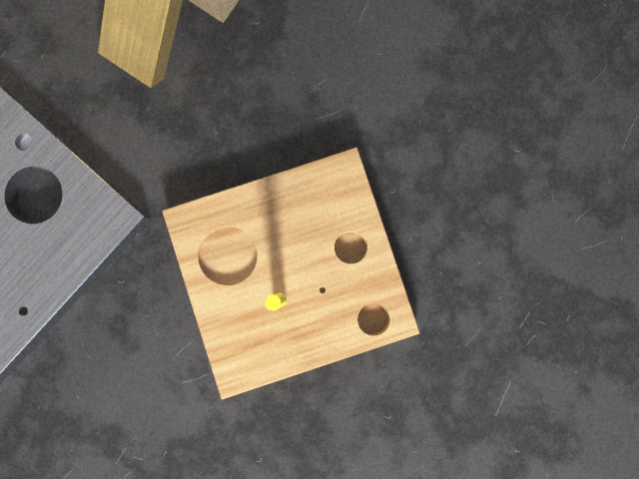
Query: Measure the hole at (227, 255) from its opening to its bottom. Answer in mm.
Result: 6
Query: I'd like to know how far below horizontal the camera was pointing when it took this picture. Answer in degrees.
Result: 86
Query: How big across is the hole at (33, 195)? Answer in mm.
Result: 38
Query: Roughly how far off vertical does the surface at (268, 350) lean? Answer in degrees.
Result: 90
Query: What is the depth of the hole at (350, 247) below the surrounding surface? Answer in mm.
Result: 12
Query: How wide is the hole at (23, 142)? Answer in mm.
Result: 11
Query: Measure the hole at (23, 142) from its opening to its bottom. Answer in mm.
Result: 6
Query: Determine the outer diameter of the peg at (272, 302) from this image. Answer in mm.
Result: 8
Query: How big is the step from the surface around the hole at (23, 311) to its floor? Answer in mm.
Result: 10
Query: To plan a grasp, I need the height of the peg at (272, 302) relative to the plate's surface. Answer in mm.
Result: 58
